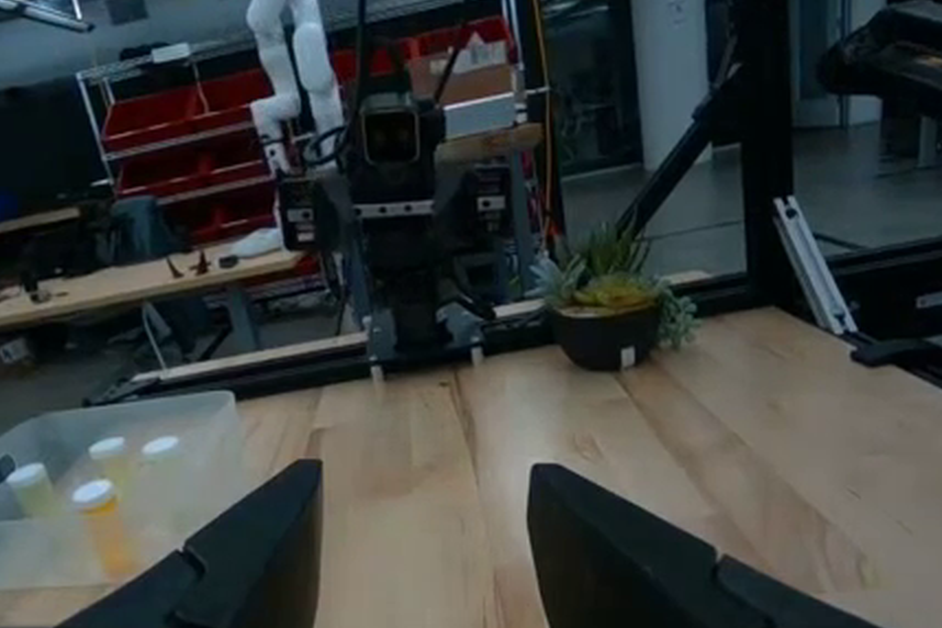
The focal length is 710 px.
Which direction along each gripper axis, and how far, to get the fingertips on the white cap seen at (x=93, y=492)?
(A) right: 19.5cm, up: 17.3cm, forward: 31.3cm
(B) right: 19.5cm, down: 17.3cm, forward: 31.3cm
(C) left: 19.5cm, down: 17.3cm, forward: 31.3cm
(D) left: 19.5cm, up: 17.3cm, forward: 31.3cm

(C) left: 19.5cm, down: 17.3cm, forward: 31.3cm

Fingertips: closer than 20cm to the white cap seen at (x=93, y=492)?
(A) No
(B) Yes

(A) No

